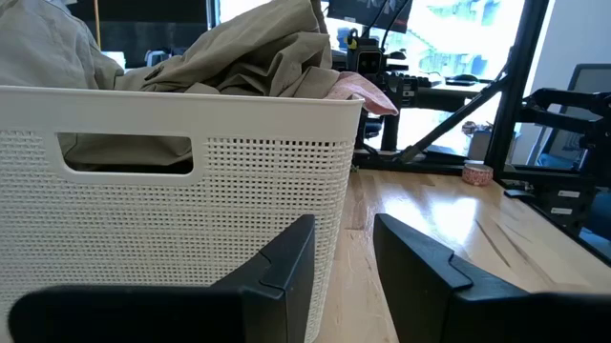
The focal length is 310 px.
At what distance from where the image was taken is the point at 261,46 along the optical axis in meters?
0.29

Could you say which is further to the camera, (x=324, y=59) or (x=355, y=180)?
(x=355, y=180)

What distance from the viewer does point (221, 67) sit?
305mm

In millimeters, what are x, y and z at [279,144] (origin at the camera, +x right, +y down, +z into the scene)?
(-19, -19, 200)

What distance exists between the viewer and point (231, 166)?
0.673 ft

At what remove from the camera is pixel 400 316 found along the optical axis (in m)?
0.08

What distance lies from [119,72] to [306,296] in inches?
15.82

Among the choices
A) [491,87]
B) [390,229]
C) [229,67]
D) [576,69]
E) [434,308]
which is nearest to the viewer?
[434,308]

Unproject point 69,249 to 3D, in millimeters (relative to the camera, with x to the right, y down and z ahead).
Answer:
(-177, 56, 226)

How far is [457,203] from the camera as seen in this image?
679 mm

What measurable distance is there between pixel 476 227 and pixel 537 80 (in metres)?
3.41

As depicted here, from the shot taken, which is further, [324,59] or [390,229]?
[324,59]

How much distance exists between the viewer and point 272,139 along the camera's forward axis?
0.20 meters

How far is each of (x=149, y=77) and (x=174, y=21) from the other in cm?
367.0

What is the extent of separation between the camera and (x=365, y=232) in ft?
1.82

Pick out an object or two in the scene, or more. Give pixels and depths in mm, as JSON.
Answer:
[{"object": "khaki", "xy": [240, 59], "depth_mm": 308}]

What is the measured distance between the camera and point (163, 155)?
0.829 ft

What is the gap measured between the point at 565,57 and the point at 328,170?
12.520ft
